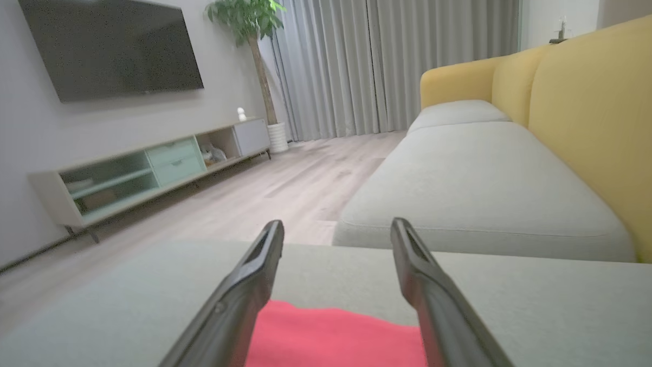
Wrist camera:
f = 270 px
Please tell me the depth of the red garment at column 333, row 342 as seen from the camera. approx. 20.3 centimeters
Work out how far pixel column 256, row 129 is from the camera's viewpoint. approx. 297.1 centimeters
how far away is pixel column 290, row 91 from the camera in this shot approx. 396.7 centimeters
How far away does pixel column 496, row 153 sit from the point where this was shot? approx. 77.7 centimeters
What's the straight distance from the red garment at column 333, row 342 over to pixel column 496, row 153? approx. 78.9 centimeters
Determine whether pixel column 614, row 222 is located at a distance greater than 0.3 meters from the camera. yes
